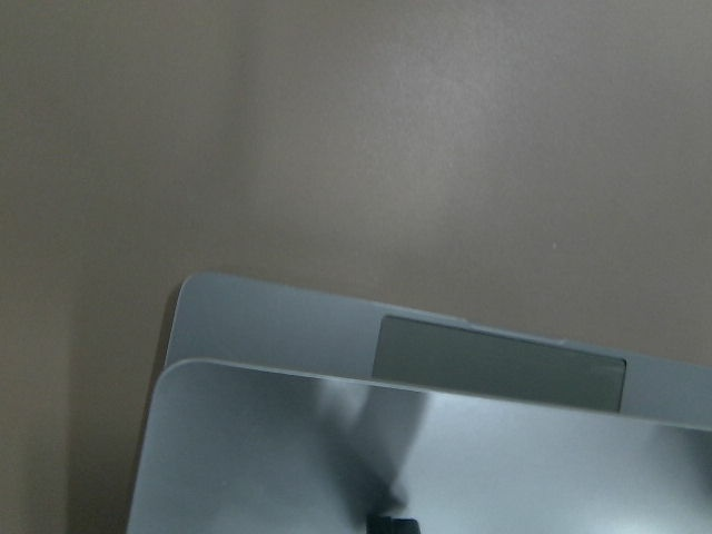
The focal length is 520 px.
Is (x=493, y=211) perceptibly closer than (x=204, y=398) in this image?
No

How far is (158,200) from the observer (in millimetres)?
208

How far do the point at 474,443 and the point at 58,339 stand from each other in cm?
16.2

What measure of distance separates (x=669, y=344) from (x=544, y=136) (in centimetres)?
13.6

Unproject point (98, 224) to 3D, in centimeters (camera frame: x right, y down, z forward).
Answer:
(-10.0, -1.8, 20.1)

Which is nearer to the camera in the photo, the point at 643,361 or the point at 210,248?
the point at 210,248

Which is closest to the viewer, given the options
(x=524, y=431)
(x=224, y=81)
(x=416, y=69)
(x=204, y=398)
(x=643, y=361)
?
(x=204, y=398)

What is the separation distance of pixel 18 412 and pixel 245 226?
0.362ft

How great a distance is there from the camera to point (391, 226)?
0.237 meters

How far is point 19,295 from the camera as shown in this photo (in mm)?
194

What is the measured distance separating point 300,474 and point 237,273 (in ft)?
0.278

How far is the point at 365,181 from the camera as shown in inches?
9.19

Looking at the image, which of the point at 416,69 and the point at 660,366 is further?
the point at 660,366

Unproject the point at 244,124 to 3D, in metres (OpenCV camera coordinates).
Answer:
(-0.047, -0.061, 0.218)

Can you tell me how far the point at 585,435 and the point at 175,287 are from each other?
17.3 cm

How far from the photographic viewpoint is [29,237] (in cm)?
19.4

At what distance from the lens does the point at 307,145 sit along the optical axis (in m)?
0.226

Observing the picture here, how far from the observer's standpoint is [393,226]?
0.238 meters

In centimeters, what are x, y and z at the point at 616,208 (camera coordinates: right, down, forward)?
(13.9, -3.3, 27.5)

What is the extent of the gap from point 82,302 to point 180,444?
7.2cm

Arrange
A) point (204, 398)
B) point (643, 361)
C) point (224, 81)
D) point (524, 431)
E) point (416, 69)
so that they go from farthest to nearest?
point (643, 361) > point (416, 69) > point (224, 81) > point (524, 431) > point (204, 398)

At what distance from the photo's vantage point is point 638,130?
11.01 inches

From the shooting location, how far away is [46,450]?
0.196 m
